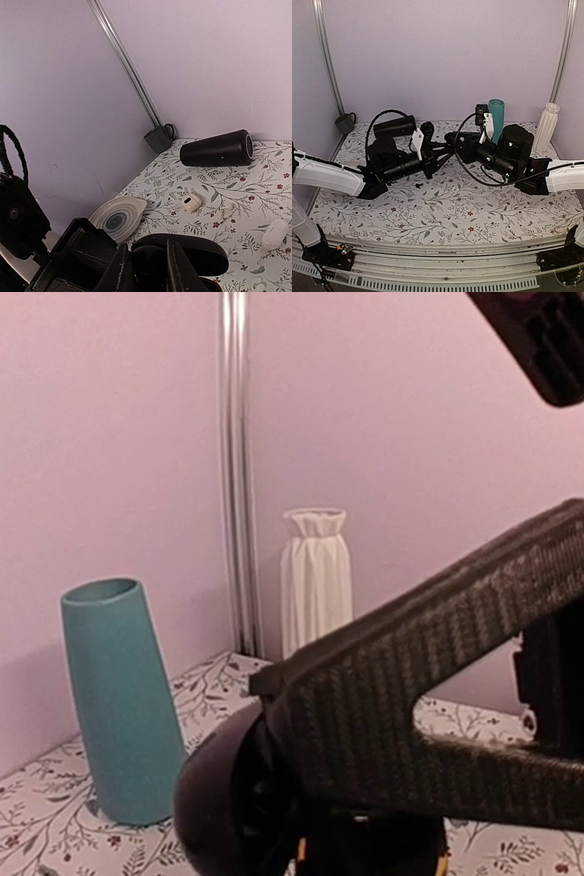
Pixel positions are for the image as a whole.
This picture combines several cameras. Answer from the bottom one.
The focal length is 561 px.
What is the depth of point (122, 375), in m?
0.575
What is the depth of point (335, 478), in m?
0.730
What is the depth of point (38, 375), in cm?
47.5
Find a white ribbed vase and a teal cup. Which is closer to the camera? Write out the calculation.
White ribbed vase: at (314, 579), depth ≈ 59.4 cm
Teal cup: at (122, 702), depth ≈ 42.8 cm
Compare the depths: 42.8 < 59.4
Closer: teal cup
